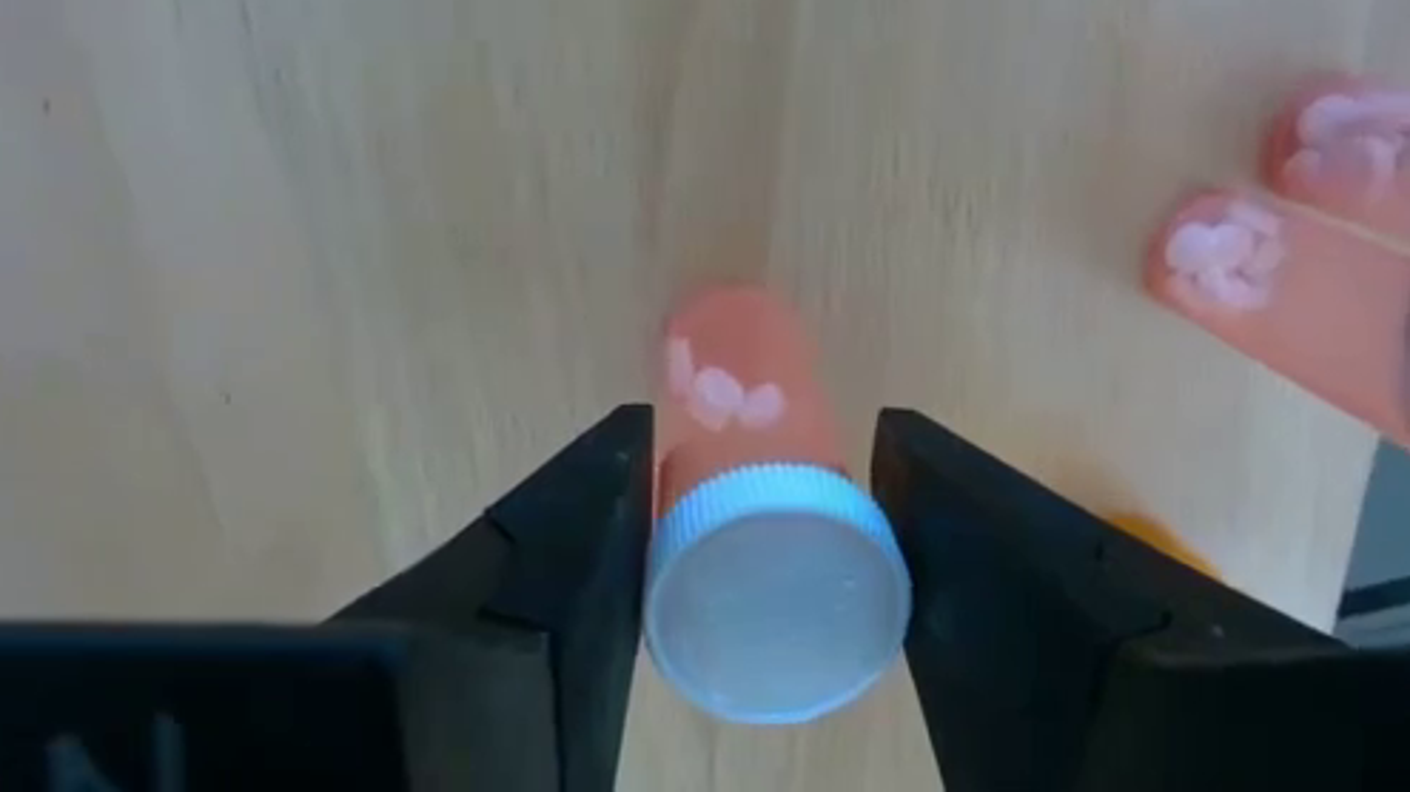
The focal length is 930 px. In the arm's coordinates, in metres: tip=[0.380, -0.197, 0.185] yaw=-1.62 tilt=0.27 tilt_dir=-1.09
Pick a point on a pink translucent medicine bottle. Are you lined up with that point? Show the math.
Pink translucent medicine bottle: at (779, 576)
Spot straight below the gripper: (769, 447)
Offset right in the picture ≈ -0.007 m
Offset up in the picture ≈ -0.002 m
Picture right, in the arm's axes = (cos(yaw), sin(yaw)) = (cos(-1.62), sin(-1.62)) = (-0.049, -0.999)
Picture up, in the arm's axes = (-sin(yaw), cos(yaw)) = (0.999, -0.049)
Move = offset right × picture right + offset up × picture up = -0.007 × (-0.049, -0.999) + (-0.002) × (0.999, -0.049) = (-0.002, 0.007) m
Goal = tip + move = (0.380, -0.197) + (-0.002, 0.007) = (0.378, -0.190) m
Length of the move = √((-0.002)² + 0.007²) = 0.007 m
Lined up (within 0.02 m)? 0.007 < 0.02, so yes
